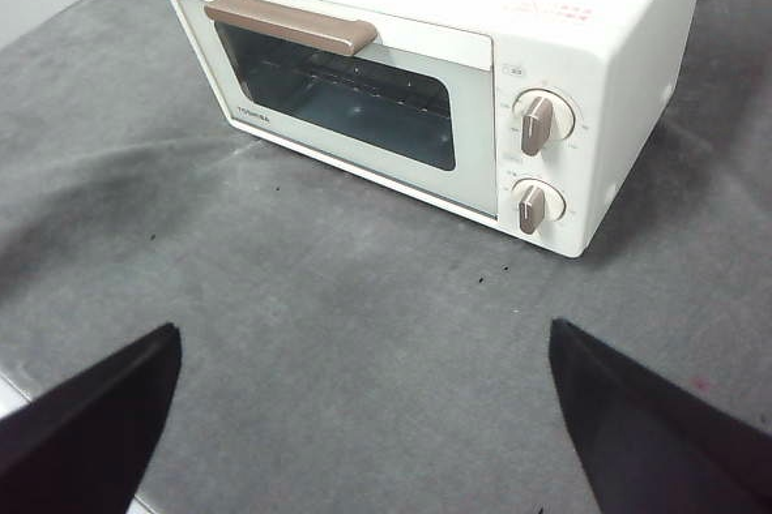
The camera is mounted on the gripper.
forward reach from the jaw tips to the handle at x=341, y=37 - 0.284 m
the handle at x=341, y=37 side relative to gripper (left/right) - left
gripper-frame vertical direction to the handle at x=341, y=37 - up
